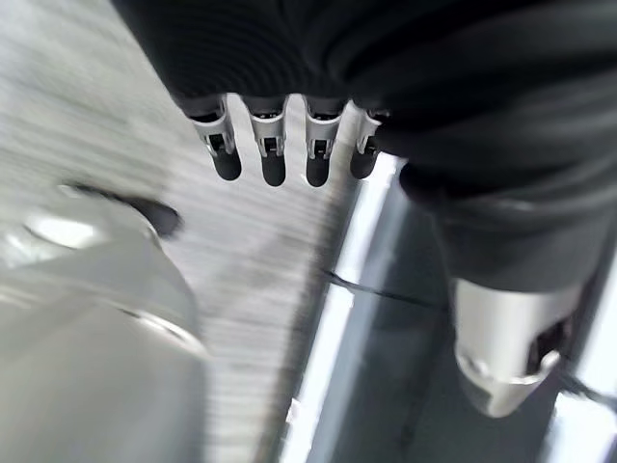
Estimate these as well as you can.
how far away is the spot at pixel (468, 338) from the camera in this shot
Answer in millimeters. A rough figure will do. 70
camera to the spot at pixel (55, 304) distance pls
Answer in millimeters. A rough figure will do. 146
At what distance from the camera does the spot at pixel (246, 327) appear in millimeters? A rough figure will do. 671
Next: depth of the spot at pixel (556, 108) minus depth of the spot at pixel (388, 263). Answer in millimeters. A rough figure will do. -568
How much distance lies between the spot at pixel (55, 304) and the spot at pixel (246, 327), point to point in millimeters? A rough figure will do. 547
